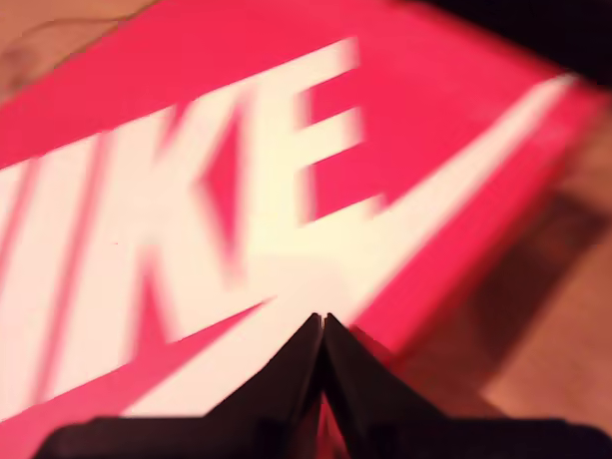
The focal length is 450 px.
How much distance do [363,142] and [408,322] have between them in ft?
0.262

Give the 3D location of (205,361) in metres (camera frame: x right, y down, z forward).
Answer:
(-0.034, 0.045, 0.155)

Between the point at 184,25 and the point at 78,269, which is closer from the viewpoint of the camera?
the point at 78,269

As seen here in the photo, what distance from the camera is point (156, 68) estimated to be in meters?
0.229

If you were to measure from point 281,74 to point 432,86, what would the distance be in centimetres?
7.1

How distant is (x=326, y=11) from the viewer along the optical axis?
0.761ft

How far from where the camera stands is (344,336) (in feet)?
0.370

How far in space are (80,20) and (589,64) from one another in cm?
47.3

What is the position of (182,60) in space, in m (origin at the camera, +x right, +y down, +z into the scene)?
(-0.062, -0.085, 0.230)

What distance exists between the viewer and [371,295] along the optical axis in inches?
6.19

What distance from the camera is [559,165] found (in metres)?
0.180

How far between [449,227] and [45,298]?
155mm

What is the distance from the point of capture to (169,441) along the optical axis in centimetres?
5.5

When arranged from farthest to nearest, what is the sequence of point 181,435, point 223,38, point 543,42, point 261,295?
point 543,42 → point 223,38 → point 261,295 → point 181,435

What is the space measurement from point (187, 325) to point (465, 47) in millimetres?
170

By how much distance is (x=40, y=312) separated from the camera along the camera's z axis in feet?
0.572

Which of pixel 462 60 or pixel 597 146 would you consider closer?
pixel 462 60

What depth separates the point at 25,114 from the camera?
0.225 meters

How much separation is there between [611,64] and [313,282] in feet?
1.045

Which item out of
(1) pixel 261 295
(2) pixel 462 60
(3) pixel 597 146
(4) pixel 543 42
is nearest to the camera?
(1) pixel 261 295

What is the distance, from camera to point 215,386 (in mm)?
151

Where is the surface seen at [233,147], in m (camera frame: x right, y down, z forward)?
(-0.032, -0.036, 0.199)

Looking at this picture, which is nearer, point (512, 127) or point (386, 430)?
point (386, 430)
